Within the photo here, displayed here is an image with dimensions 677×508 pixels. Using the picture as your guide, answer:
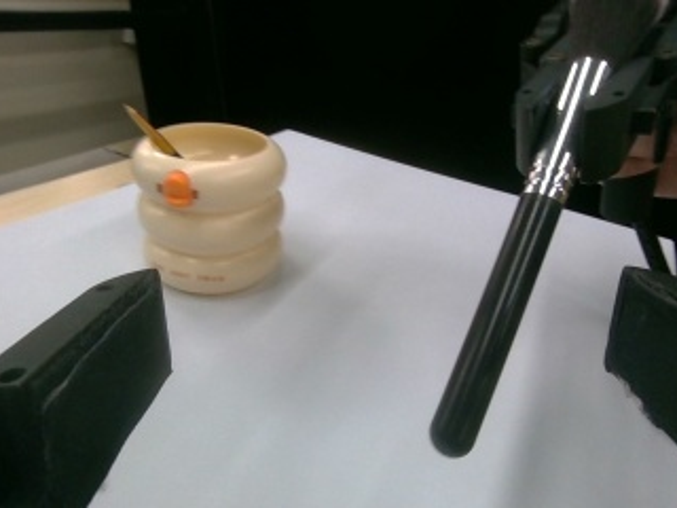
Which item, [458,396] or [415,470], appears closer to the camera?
[458,396]

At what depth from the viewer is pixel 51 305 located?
0.30 m

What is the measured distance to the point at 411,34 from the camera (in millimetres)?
991

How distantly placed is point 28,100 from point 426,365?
1554 millimetres

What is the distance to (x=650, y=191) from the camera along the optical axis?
22.3cm

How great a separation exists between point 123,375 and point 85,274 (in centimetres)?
30.1

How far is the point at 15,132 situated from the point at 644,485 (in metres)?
1.67

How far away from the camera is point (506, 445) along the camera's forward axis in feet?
0.80

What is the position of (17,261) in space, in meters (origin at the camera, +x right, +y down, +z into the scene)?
(-0.236, 0.005, 0.338)

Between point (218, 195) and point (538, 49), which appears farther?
point (218, 195)

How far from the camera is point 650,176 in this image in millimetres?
218

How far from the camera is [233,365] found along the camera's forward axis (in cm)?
27.3

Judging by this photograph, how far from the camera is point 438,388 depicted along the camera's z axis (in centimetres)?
27.4

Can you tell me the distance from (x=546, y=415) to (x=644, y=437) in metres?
0.05

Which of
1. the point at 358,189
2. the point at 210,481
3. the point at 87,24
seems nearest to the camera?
the point at 210,481

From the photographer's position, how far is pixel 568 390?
0.28m

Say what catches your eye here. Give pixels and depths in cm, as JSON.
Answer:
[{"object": "handle", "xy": [483, 350], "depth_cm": 11.8}, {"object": "silver ferrule", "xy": [557, 132], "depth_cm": 13.0}]

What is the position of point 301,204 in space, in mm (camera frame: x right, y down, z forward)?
(-37, -51, 468)
